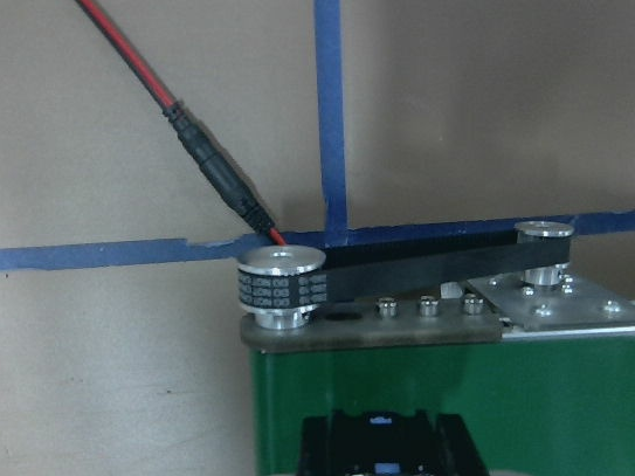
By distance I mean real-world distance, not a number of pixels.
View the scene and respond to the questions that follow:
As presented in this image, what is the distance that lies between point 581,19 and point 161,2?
0.166 meters

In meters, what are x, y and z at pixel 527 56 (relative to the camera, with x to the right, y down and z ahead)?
(0.086, -0.074, 0.222)

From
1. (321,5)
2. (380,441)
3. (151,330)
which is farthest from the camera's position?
(151,330)

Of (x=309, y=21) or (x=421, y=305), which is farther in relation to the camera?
(x=309, y=21)

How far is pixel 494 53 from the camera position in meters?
0.220

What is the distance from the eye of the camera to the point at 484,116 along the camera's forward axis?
0.226m

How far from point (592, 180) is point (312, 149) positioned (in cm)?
12.5

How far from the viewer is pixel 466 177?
231 millimetres

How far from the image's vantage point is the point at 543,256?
193 mm

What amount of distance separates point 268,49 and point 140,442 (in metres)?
0.180

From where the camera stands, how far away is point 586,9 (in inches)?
8.65

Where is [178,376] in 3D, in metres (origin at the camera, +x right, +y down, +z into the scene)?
(-0.062, 0.061, 0.241)

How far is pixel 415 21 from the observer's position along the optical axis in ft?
0.705

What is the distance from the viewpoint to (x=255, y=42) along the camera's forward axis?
212 millimetres

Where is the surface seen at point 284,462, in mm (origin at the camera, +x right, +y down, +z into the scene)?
(-11, 72, 173)

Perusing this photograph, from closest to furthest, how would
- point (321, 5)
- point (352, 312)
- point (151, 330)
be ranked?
point (352, 312), point (321, 5), point (151, 330)

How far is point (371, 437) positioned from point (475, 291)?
0.074m

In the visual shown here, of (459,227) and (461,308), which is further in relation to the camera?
(459,227)

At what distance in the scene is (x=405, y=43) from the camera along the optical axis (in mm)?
216

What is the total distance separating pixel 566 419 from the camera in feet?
0.593

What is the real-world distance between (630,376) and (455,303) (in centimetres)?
6.5

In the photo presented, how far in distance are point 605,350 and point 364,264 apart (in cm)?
8.5
